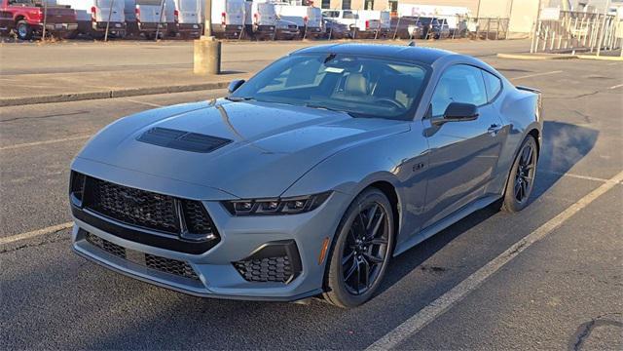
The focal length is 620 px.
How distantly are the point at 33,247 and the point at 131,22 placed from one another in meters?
28.1

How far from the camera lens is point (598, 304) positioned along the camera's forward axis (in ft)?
13.0

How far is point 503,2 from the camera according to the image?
72.1 m

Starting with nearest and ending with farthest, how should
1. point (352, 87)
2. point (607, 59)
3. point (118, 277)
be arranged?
point (118, 277), point (352, 87), point (607, 59)

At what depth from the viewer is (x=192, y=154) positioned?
3336 mm

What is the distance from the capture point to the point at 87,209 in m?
3.50

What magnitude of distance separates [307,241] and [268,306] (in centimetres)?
65

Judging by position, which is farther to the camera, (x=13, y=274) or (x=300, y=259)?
(x=13, y=274)

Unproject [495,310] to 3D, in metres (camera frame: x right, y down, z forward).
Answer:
(1.13, 0.83, 3.78)

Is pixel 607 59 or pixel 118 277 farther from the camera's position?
pixel 607 59

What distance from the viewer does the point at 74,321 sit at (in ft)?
11.0

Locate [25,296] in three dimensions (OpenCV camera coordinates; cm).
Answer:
(-167, 71, 359)

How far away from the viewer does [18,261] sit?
407 centimetres

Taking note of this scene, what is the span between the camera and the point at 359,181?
3414 millimetres

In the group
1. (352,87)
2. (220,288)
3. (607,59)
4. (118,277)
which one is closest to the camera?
(220,288)

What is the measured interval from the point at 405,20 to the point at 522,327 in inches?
1880

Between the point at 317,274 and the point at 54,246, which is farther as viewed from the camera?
the point at 54,246

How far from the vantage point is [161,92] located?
12969 mm

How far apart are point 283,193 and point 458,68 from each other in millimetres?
2482

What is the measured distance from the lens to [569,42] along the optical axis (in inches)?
1467

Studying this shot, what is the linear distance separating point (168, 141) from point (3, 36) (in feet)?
87.9

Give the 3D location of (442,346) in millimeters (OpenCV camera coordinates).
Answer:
(702, 916, 3301)

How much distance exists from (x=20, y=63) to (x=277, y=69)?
47.7ft
